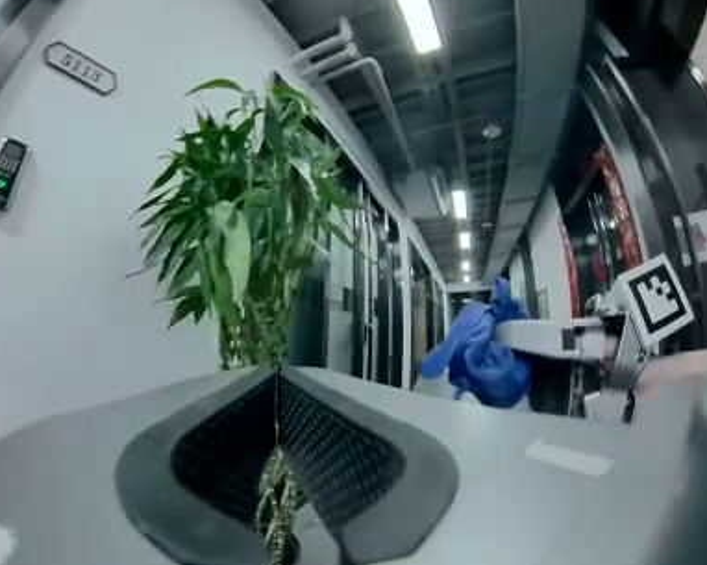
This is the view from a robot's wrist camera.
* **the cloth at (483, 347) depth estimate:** 256 millimetres.
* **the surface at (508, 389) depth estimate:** 251 millimetres.
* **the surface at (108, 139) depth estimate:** 568 millimetres.
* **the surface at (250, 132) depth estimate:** 587 millimetres.
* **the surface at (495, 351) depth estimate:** 254 millimetres.
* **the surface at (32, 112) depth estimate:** 334 millimetres.
